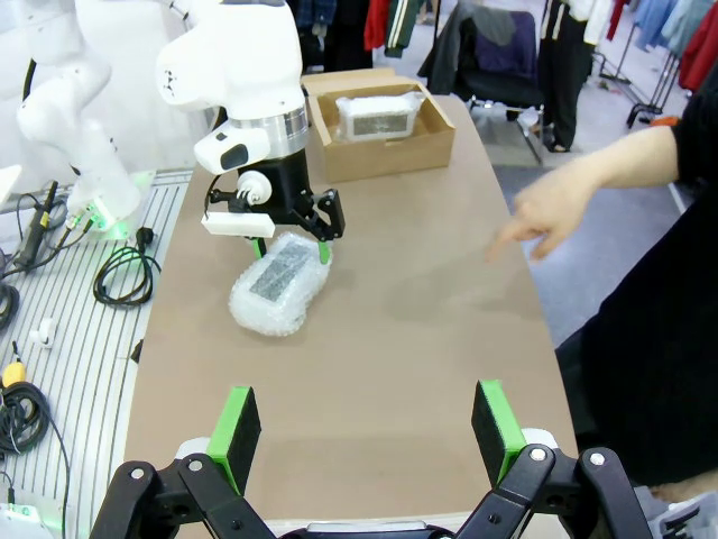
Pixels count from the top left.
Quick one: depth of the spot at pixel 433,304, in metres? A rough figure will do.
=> 0.58 metres.
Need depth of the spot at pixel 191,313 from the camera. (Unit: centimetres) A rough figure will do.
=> 57 centimetres.
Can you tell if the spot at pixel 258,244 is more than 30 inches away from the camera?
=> No.
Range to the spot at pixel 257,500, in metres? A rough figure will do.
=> 0.42 metres.
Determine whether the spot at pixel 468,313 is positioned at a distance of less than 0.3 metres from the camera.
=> No.
